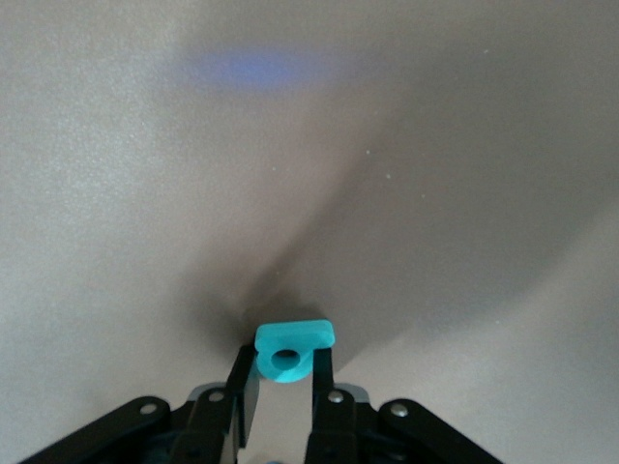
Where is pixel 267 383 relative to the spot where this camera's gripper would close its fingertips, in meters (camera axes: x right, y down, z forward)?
(-0.009, 0.007, 0.001)

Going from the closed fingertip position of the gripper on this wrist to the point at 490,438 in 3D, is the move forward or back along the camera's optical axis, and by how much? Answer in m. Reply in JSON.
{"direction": "forward", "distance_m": 0.027}

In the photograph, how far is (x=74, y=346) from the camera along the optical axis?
150 mm

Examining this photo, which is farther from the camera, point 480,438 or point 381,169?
point 480,438

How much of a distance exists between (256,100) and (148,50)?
3.6cm

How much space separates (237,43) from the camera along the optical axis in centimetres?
11.6

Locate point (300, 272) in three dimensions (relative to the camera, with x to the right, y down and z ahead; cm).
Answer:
(-0.5, 1.5, 14.6)

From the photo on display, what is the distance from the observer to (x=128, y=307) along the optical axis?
0.478ft

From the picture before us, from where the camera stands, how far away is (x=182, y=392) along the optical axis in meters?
0.163

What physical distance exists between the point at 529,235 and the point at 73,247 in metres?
0.175

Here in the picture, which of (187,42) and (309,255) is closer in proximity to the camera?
(187,42)

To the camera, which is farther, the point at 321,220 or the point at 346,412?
the point at 321,220

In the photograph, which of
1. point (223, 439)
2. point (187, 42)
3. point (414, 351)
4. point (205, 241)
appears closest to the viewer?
point (223, 439)

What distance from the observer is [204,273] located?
0.143 meters

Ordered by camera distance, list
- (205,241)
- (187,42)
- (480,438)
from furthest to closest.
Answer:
(480,438)
(205,241)
(187,42)

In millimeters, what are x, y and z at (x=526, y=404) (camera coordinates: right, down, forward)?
(107, 85, 184)

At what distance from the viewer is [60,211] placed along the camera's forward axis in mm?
130

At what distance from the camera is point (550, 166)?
0.139 m

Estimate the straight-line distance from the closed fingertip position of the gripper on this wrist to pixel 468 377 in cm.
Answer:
8.5

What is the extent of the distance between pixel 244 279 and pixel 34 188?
0.078 metres

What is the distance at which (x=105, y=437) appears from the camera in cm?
9.8

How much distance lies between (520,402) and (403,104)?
157 mm

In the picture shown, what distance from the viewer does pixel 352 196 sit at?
0.137 meters

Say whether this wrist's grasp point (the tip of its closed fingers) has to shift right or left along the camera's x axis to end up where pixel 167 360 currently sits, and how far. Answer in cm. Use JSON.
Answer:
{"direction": "left", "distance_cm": 5.0}

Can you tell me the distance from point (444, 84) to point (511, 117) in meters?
0.028

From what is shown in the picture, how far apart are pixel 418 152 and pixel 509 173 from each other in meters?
0.037

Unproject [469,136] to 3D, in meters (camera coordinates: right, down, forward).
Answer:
(0.056, -0.034, 0.133)
